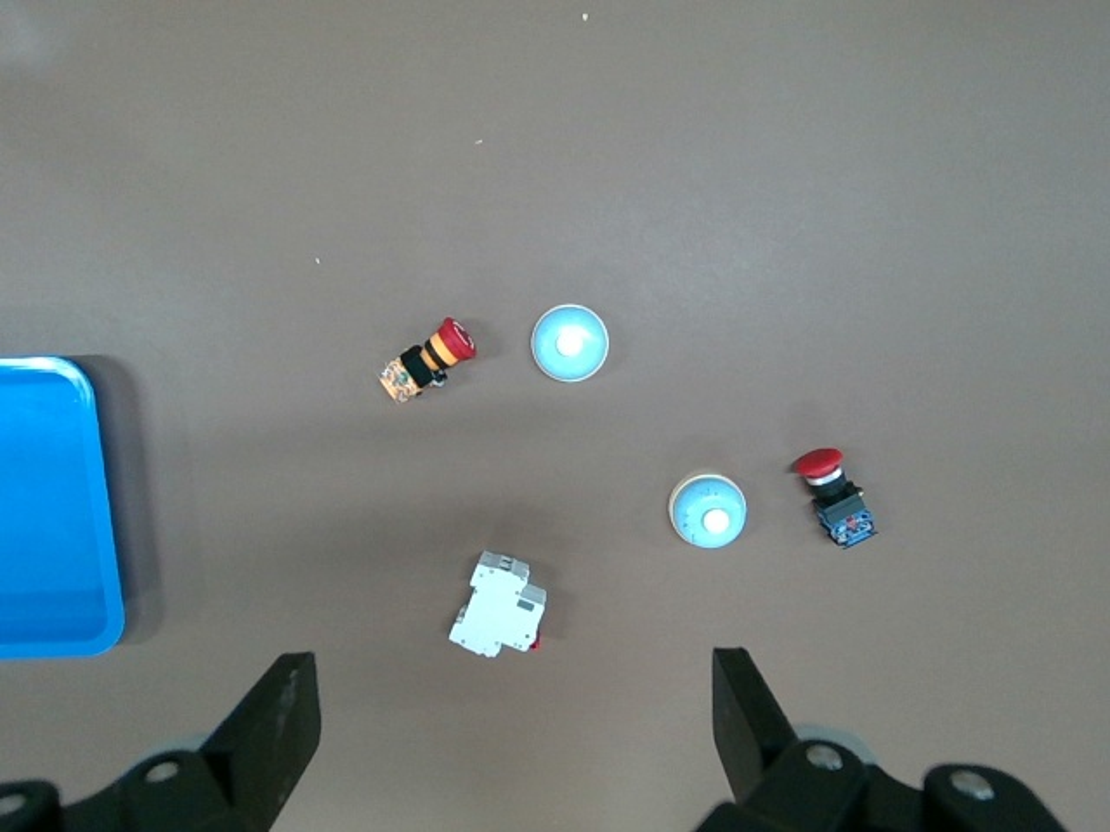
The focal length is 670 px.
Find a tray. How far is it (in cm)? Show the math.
Position in the image: (59, 567)
Opposite edges: (62, 359), (62, 656)
Span in pixels = 656 - 359 = 297 px
Real span: about 26.0 cm
Depth = focal length * real span / span in pixels = 670 * 26.0 / 297 = 58.7 cm
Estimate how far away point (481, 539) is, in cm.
58.9
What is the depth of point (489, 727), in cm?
61.2
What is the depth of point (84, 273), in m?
0.570
